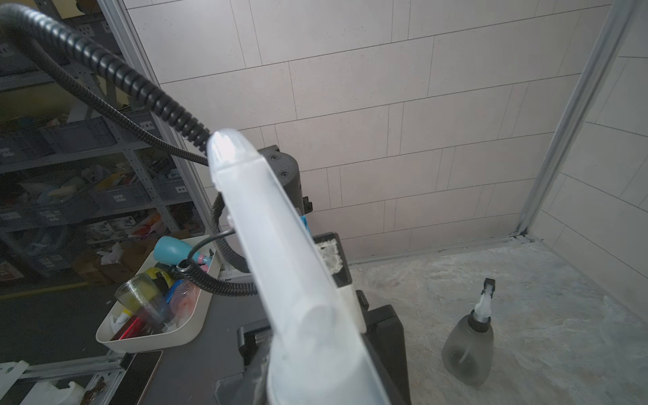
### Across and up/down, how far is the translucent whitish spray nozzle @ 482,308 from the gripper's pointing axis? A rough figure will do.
right: 30 centimeters, then down: 23 centimeters

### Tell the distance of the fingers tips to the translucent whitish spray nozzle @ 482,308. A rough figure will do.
44 centimeters

